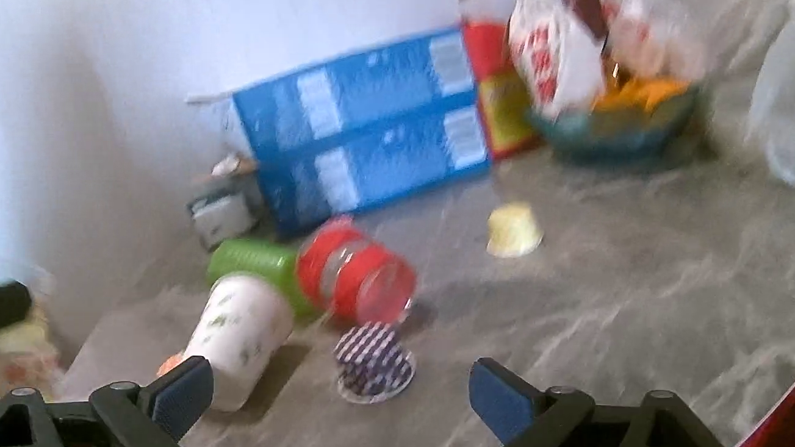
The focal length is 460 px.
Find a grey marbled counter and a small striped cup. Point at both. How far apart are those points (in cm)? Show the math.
Grey marbled counter: at (622, 312), depth ≈ 24.2 cm
Small striped cup: at (372, 358), depth ≈ 25.3 cm
Offset in the image plane ≈ 15.8 cm
Depth offset = 25.3 - 24.2 = 1.1 cm
Straight-line distance = sqrt(offset in the image plane^2 + depth offset^2) = sqrt(15.8^2 + 1.1^2) = 15.8 cm
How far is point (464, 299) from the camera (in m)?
0.325
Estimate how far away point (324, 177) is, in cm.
56.6
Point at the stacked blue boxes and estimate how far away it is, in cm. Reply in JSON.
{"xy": [366, 135], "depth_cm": 55.4}
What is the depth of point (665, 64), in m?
0.377
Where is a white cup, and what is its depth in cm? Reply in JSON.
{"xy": [238, 336], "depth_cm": 28.6}
